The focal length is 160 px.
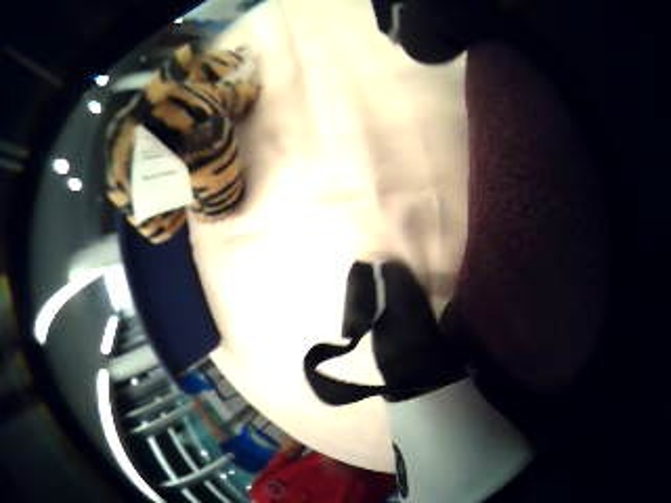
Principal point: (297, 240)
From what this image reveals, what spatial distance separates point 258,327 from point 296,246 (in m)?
0.095

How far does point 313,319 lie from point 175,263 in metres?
0.174

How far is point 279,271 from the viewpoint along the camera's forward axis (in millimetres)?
114

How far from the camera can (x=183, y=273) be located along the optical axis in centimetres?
17.5

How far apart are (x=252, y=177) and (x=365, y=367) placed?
0.519ft

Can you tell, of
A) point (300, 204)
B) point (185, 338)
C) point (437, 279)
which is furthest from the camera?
point (185, 338)

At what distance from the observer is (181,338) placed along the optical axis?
0.155 meters

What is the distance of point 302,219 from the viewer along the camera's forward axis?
3.87 inches

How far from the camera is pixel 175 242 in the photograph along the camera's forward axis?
169 millimetres

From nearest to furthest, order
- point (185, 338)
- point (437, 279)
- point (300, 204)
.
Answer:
point (437, 279)
point (300, 204)
point (185, 338)

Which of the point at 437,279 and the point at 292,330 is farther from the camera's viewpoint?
the point at 292,330

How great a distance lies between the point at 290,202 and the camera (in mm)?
101

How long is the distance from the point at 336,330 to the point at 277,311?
48 millimetres

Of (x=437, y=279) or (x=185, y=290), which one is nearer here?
(x=437, y=279)

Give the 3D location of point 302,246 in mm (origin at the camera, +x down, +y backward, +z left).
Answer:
(3, -101, -3)

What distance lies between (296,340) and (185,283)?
0.506 feet

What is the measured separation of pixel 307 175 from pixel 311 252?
0.047 meters

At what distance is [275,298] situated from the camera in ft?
0.395

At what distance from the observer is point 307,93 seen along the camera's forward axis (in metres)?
0.080

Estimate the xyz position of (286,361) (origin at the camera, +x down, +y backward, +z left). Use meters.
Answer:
(0.114, -0.130, 0.011)

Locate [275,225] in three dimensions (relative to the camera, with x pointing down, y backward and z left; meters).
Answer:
(-0.011, -0.110, 0.015)

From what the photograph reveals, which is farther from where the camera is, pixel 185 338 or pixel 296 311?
pixel 185 338

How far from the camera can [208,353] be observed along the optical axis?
18.0cm
